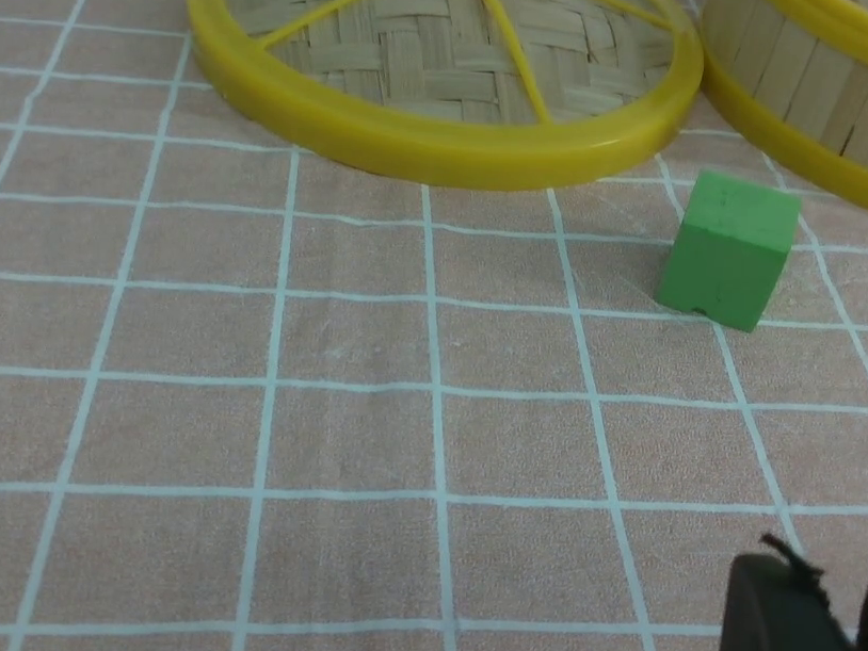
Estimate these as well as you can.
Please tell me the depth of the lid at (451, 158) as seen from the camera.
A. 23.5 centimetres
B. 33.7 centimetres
B
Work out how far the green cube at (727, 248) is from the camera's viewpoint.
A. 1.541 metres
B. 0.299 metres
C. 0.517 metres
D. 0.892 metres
B
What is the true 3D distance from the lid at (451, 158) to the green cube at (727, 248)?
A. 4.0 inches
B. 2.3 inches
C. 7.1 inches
A
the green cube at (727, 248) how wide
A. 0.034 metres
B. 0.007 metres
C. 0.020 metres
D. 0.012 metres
A
